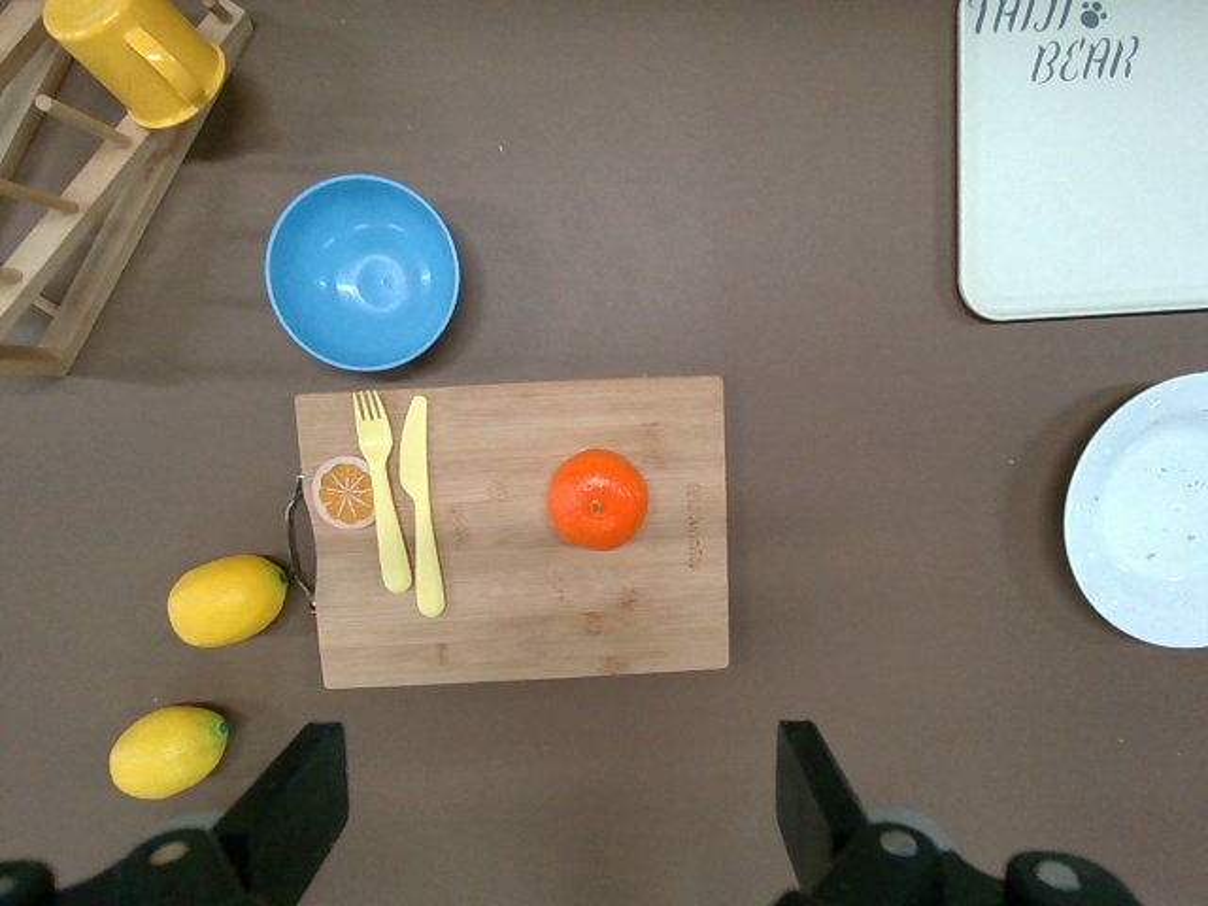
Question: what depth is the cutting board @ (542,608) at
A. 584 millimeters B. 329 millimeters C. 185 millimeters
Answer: A.

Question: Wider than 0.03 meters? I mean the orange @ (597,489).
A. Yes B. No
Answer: A.

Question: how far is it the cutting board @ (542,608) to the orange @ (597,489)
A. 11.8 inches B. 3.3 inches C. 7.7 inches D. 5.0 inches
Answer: D.

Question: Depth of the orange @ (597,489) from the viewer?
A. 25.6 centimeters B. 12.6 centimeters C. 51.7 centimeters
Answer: C.

